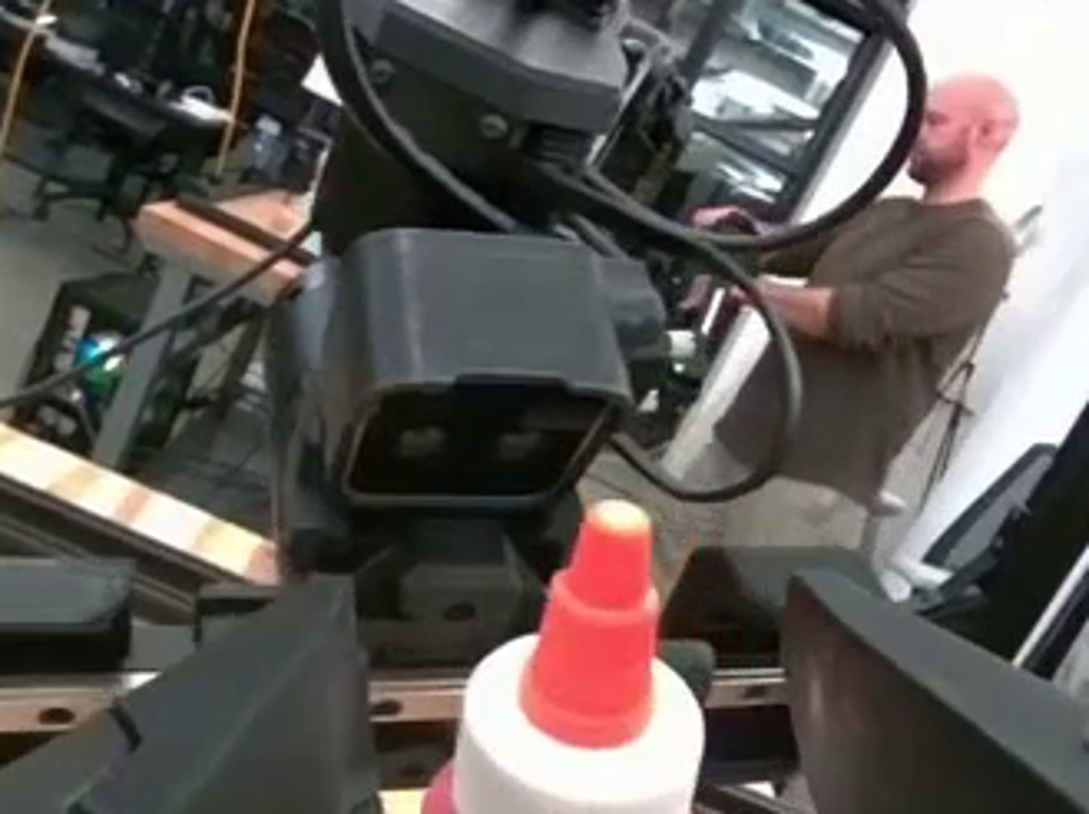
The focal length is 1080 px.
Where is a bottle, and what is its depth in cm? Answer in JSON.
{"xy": [561, 795], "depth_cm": 10.6}
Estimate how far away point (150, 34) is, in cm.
392.8
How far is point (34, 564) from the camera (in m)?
0.186
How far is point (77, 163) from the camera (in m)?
4.503
